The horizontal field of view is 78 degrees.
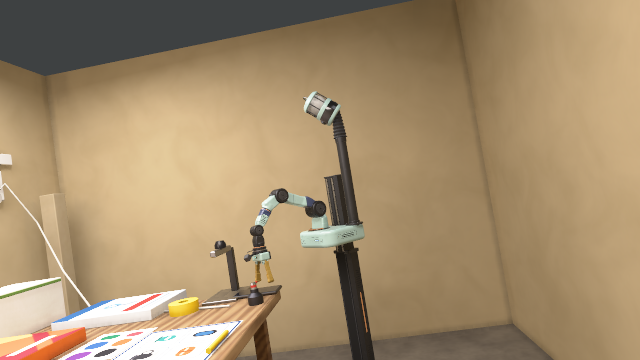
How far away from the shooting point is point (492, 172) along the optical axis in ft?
9.422

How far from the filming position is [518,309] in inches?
110.26

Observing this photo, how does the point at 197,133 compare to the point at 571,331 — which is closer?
the point at 571,331

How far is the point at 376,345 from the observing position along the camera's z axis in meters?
2.969

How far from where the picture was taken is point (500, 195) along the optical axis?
9.135ft

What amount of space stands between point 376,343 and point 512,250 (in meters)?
1.197

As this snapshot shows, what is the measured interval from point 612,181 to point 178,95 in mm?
2967

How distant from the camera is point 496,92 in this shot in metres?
2.544

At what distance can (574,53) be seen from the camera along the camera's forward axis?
64.21 inches

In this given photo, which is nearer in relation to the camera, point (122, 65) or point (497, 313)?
point (497, 313)

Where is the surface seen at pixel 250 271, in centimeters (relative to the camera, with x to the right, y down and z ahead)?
(-55.5, 73.1, 318.6)

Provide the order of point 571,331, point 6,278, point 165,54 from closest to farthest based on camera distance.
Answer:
point 571,331 < point 6,278 < point 165,54

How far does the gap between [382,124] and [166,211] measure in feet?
6.180

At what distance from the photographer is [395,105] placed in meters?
3.099

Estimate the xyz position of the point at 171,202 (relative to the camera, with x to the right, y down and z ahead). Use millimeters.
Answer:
(-1217, 184, 3269)

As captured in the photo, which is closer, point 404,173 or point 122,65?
point 404,173

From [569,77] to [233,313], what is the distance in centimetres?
172.7

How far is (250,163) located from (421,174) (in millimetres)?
1349

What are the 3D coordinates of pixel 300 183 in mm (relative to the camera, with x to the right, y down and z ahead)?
(-154, 28, 3161)

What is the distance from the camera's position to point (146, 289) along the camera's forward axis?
3.273m

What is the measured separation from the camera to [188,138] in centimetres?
326.7

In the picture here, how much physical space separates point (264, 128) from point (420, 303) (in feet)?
5.987

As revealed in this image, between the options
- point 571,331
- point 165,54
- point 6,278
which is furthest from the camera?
point 165,54
